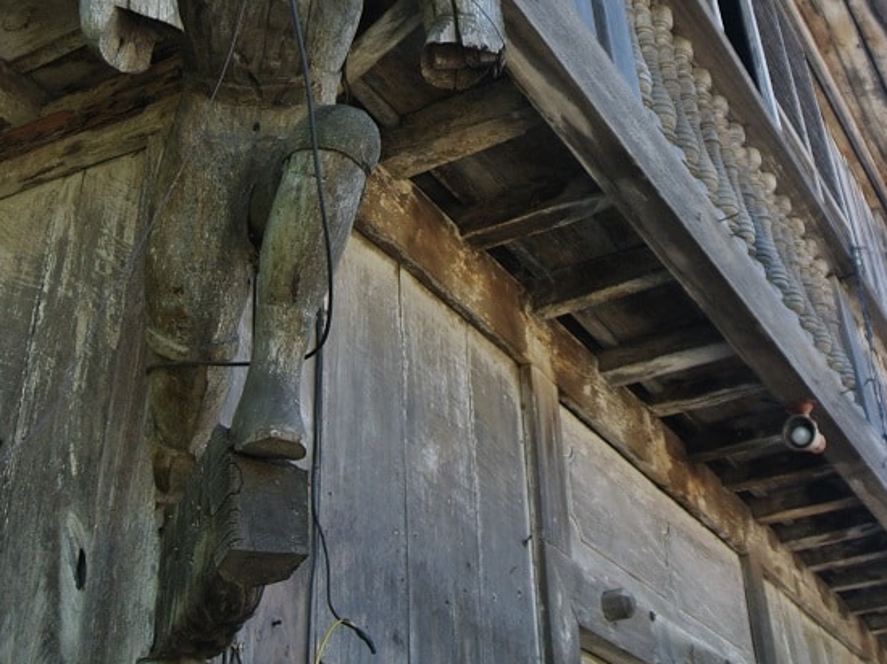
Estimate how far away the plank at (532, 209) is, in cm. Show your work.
Endpoints: (459, 233), (601, 191)
Actual span ~ 35.9 cm
Span in the image = sqrt((601 - 459)**2 + (233 - 191)**2) = 148 px
Focal length ~ 1240 px
Depth = focal length * actual span / span in the image = 1240 * 35.9 / 148 = 300.8 cm
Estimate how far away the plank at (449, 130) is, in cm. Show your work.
Endpoints: (380, 163), (531, 107)
Actual span ~ 36.1 cm
Span in the image = sqrt((531 - 380)**2 + (163 - 107)**2) = 161 px
Depth = focal length * actual span / span in the image = 1240 * 36.1 / 161 = 278.0 cm
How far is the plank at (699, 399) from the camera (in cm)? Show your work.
Endpoints: (652, 411), (762, 388)
Actual span ~ 36.5 cm
Span in the image = sqrt((762 - 652)**2 + (411 - 388)**2) = 112 px
Depth = focal length * actual span / span in the image = 1240 * 36.5 / 112 = 404.1 cm
